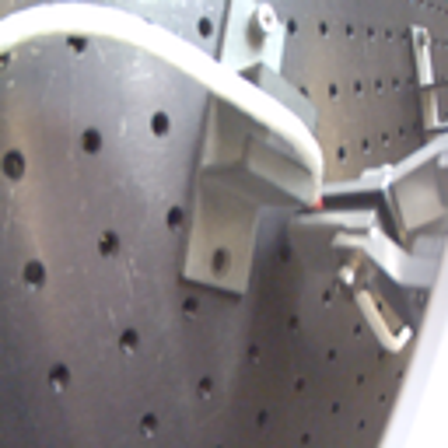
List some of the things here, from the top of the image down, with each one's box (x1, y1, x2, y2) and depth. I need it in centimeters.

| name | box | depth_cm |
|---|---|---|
| gray metal bracket | [182, 0, 318, 294] | 10.6 |
| silver metal screw | [252, 4, 280, 38] | 13.5 |
| gray metal bracket | [410, 24, 448, 140] | 23.1 |

